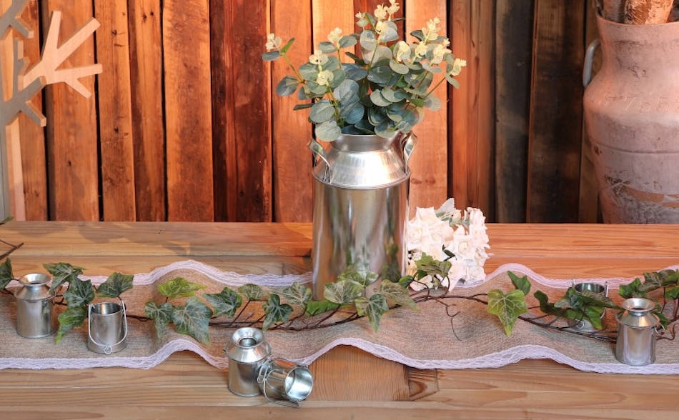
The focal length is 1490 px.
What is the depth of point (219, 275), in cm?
175.3
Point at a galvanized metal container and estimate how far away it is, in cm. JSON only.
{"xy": [359, 206], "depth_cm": 160.9}
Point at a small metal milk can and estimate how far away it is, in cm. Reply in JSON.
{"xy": [637, 332], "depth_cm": 152.1}
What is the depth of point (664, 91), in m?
2.34
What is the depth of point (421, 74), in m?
1.57
